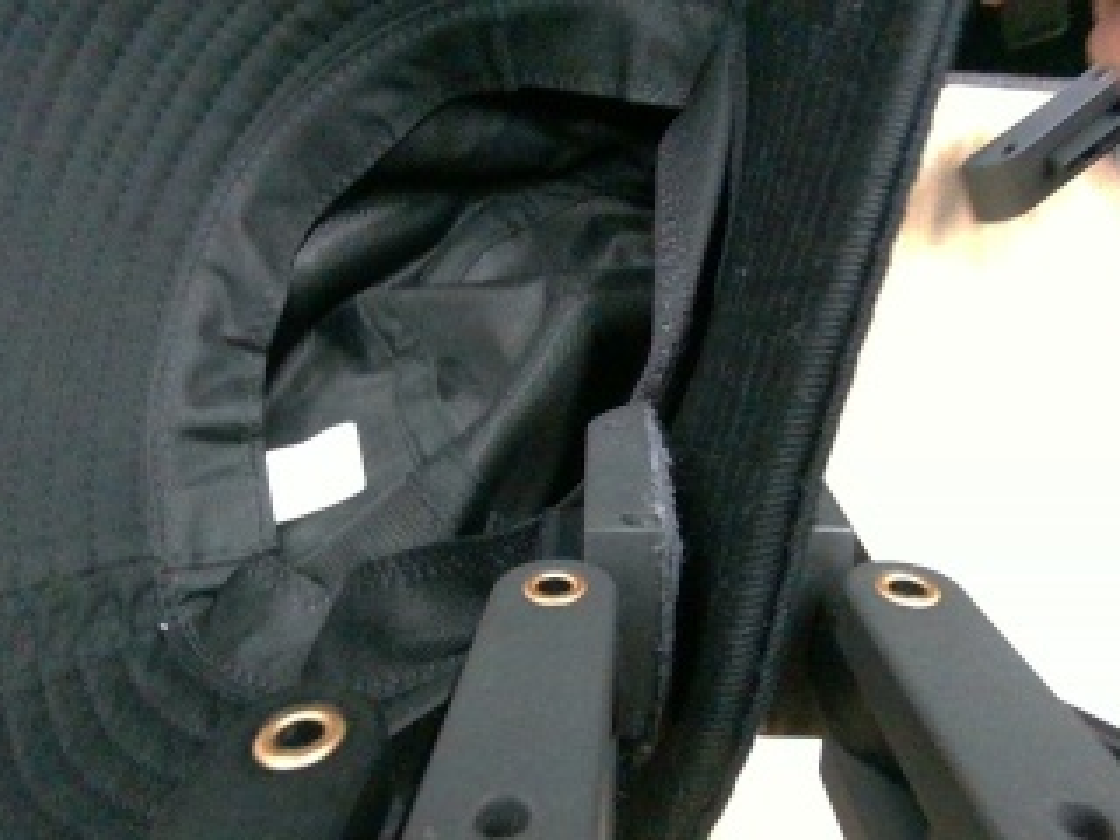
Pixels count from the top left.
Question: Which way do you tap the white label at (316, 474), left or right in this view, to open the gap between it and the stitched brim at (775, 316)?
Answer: left

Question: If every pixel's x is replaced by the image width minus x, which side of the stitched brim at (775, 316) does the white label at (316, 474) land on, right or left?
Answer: right

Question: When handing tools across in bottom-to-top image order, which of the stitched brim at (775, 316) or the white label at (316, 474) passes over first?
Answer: the white label

